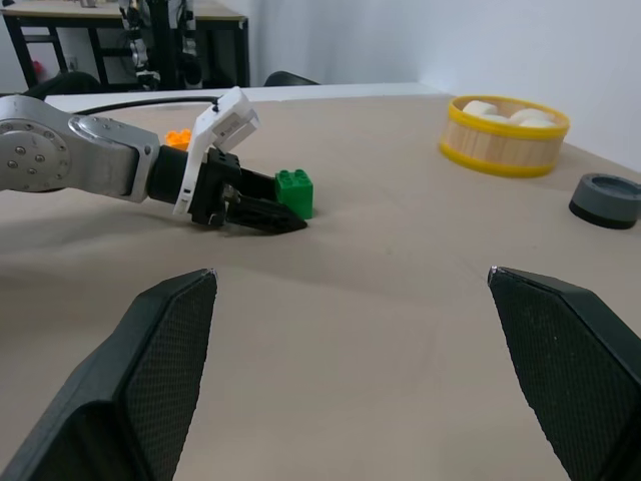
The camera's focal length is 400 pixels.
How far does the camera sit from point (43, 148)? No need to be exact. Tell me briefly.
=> Along the camera's viewing axis, point (43, 148) is 0.27 m out.
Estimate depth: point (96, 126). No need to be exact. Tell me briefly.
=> The camera sees point (96, 126) at a depth of 0.30 m.
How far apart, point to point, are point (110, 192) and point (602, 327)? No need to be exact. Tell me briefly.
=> A string stretched from point (110, 192) to point (602, 327) would measure 0.33 m.
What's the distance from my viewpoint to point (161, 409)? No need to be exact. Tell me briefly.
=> Along the camera's viewing axis, point (161, 409) is 0.07 m out.
